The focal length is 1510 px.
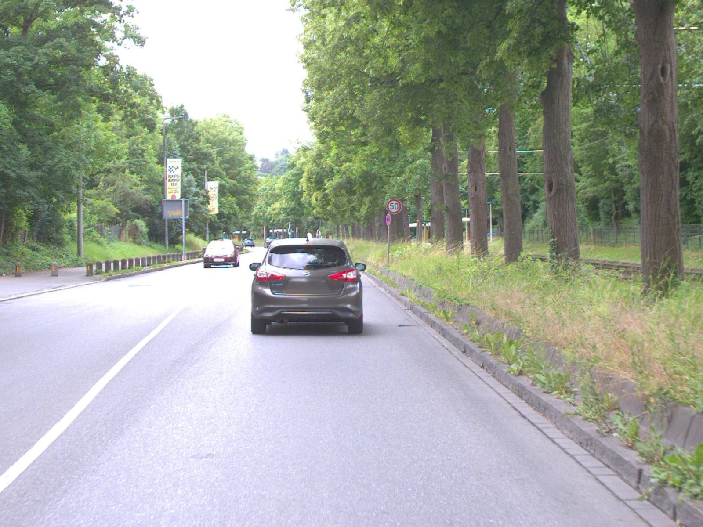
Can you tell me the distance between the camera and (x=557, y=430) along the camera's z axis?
12.1 meters

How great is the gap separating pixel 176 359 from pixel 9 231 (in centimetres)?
4788

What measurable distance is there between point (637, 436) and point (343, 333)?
14462 millimetres

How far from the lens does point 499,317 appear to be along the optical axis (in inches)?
847

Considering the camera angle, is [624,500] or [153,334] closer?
[624,500]

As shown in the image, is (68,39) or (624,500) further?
(68,39)

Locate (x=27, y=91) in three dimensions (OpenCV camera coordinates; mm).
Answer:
(-12787, -6764, 59231)

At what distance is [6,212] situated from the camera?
5843cm

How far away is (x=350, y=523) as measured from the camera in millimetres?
8181

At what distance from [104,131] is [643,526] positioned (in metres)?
60.2

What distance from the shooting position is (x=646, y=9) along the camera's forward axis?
2095cm

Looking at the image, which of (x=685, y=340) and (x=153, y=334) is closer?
(x=685, y=340)

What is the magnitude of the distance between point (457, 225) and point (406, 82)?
73.3 ft

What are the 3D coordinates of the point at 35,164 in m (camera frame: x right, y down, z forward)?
(-12.58, -3.94, 59.71)

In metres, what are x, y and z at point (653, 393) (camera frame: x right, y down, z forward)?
(2.16, 0.93, 10.79)

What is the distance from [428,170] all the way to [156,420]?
184 feet

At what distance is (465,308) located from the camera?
2651cm

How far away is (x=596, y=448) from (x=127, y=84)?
53.1 meters

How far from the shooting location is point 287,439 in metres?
11.4

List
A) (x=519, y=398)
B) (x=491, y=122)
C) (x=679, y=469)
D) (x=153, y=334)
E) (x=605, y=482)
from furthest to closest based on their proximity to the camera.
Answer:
(x=491, y=122) → (x=153, y=334) → (x=519, y=398) → (x=605, y=482) → (x=679, y=469)

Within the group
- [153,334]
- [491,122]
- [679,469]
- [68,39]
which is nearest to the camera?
[679,469]

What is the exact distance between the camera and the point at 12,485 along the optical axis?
926 cm

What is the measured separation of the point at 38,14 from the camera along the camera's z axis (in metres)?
62.3
